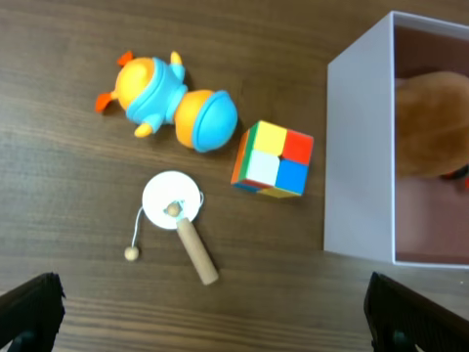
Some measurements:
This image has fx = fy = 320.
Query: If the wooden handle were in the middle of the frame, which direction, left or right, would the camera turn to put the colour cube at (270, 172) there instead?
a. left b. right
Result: b
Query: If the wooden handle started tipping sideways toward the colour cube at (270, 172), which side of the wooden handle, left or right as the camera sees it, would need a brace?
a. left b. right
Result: b
